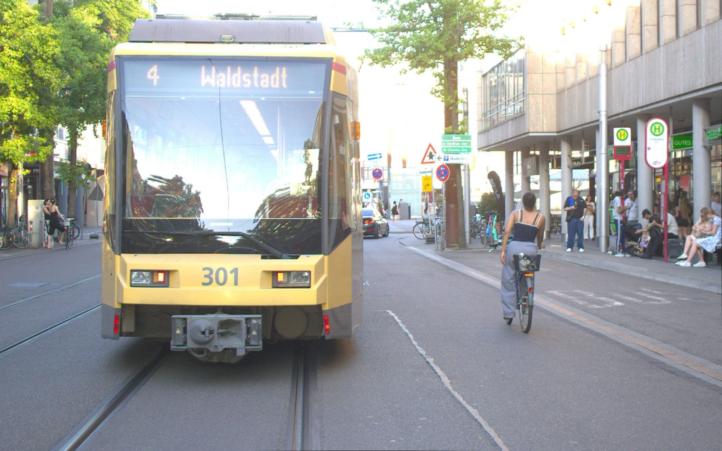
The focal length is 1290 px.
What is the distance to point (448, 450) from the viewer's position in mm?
8133

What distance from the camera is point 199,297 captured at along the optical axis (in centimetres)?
1060

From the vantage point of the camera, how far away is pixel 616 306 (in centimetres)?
1993

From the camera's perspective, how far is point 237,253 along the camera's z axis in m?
10.8

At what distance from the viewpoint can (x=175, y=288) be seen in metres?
10.8

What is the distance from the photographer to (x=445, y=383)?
11.2 m

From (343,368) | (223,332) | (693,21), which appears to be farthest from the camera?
(693,21)

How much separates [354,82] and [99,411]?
384 cm

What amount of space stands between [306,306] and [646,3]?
2663cm

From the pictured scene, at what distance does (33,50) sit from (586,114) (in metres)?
18.0

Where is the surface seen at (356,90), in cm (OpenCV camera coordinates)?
(-2, -118, 1172)

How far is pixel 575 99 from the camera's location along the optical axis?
146 ft

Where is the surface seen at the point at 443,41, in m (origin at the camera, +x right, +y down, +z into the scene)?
(2.68, -5.62, 40.51)

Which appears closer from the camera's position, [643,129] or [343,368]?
[343,368]

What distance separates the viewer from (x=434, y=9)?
44.2m

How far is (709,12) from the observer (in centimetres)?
3008

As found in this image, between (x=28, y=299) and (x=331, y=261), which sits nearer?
(x=331, y=261)

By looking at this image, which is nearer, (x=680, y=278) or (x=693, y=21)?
(x=680, y=278)

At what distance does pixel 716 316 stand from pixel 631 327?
5.59 ft

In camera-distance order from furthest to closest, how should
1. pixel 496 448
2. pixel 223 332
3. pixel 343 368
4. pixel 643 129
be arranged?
pixel 643 129 > pixel 343 368 > pixel 223 332 > pixel 496 448

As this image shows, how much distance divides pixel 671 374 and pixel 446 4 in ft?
100

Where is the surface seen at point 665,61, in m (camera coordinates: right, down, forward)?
(7.84, -4.06, 32.94)

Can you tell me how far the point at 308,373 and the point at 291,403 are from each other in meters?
1.23
